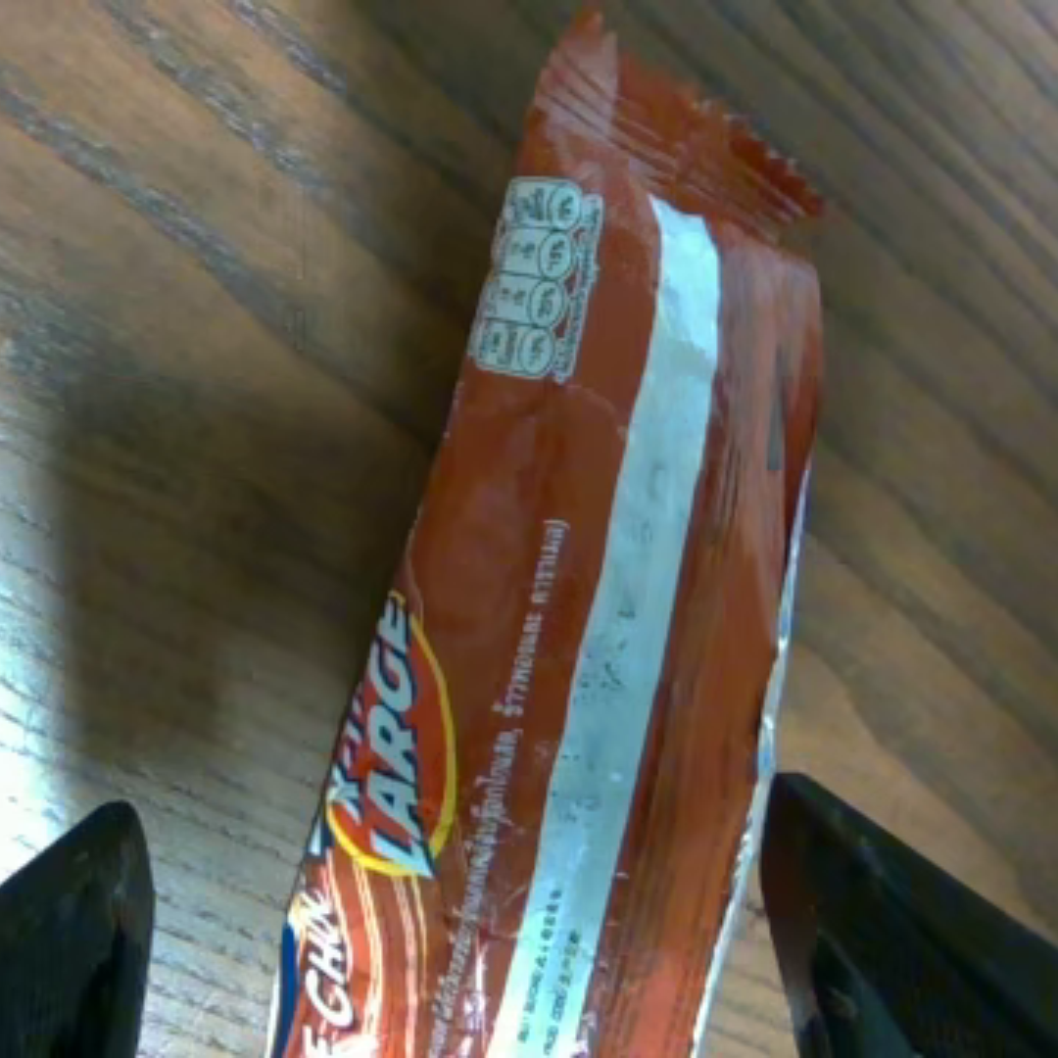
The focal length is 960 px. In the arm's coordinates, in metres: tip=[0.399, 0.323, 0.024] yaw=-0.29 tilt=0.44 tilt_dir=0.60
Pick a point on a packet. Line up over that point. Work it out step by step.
Packet: pixel (530, 853)
Where the gripper would land: (430, 874)
Offset right in the image ~ 0.006 m
Offset up in the image ~ 0.006 m
Image right, in the arm's axes = (cos(yaw), sin(yaw)) = (cos(-0.29), sin(-0.29)) = (0.958, -0.286)
Image up, in the arm's axes = (-sin(yaw), cos(yaw)) = (0.286, 0.958)
Move = offset right * image right + offset up * image up = 0.006 * (0.958, -0.286) + 0.006 * (0.286, 0.958) = (0.007, 0.004) m
Target = tip + move = (0.399, 0.323) + (0.007, 0.004) = (0.406, 0.327) m
Distance to move = sqrt(0.007**2 + 0.004**2) = 0.008 m
Lined up to begin with (within 0.02 m)? 0.008 < 0.02, so yes
